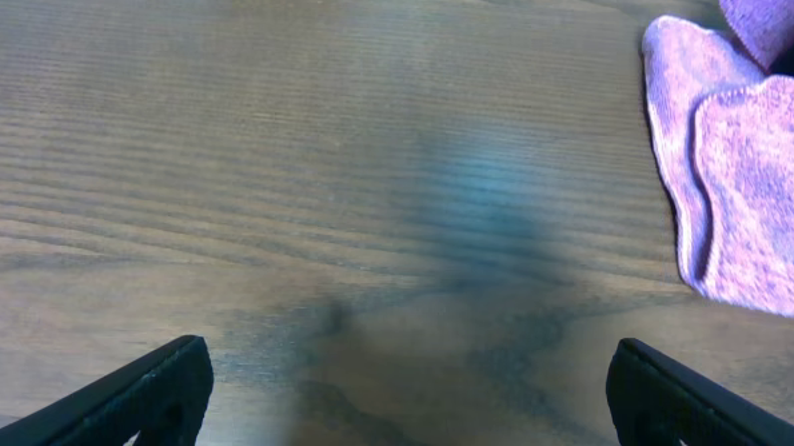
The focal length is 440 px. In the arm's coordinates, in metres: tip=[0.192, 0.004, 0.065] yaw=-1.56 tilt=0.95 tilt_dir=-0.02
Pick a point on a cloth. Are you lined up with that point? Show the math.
Cloth: pixel (739, 124)
Going straight down, the gripper lands at: (392, 394)
Offset right in the picture ≈ 0.181 m
Offset up in the picture ≈ 0.132 m
Picture right, in the arm's axes = (cos(yaw), sin(yaw)) = (cos(-1.56), sin(-1.56)) = (0.011, -1.000)
Picture up, in the arm's axes = (-sin(yaw), cos(yaw)) = (1.000, 0.011)
Move = offset right * picture right + offset up * picture up = 0.181 * (0.011, -1.000) + 0.132 * (1.000, 0.011) = (0.134, -0.180) m
New position = tip + move = (0.192, 0.004) + (0.134, -0.180) = (0.326, -0.176) m
Length of the move = sqrt(0.134^2 + (-0.180)^2) = 0.224 m
Lined up (within 0.02 m)? 0.224 >= 0.02, so no
